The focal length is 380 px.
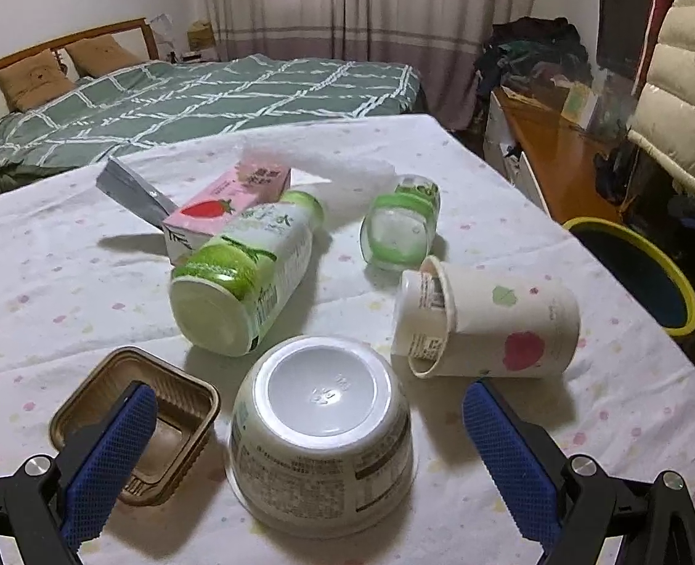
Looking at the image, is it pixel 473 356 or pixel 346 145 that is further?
pixel 346 145

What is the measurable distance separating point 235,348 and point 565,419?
7.49 inches

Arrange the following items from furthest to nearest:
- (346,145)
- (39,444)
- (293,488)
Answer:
(346,145), (39,444), (293,488)

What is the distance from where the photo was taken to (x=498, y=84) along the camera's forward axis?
1902mm

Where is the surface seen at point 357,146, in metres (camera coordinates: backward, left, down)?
(-0.435, -0.015, -0.162)

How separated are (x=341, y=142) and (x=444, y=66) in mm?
2666

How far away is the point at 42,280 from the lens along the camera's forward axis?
0.244m

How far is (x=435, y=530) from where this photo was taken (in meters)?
0.138

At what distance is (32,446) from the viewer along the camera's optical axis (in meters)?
0.141

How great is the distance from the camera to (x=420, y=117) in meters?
0.497

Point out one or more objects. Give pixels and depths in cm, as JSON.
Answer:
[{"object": "small green cup", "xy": [402, 228], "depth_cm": 25.1}, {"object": "white dotted cloth", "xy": [61, 294], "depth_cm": 23.3}, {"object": "brown plastic tray", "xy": [180, 406], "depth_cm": 17.0}, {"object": "grey wrapper", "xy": [135, 193], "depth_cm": 26.9}, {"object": "pink strawberry carton", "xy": [224, 203], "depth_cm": 26.1}, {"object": "green-and-white bottle", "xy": [246, 270], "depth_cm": 18.3}]

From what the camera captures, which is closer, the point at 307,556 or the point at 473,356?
the point at 307,556

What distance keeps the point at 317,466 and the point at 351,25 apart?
3151mm

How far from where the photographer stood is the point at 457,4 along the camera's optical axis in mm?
2194

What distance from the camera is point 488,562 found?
0.125 metres

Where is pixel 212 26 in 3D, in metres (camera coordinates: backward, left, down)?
(-2.649, 1.123, -2.281)

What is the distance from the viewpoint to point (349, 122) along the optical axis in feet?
1.530

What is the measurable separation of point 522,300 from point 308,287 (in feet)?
0.459
